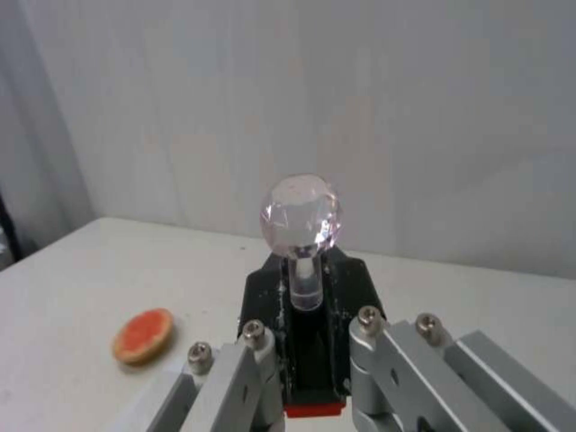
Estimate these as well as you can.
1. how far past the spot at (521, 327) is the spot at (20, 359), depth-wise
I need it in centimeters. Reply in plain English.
The spot at (20, 359) sits 6.4 cm further back.
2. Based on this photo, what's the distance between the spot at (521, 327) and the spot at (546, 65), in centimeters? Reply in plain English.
It's about 18.9 cm.
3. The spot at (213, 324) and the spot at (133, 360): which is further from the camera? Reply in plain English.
The more distant is the spot at (213, 324).
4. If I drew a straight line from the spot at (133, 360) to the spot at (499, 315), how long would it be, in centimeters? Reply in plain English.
Close to 39.2 cm.
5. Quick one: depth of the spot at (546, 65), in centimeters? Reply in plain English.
About 26.4 cm from the camera.
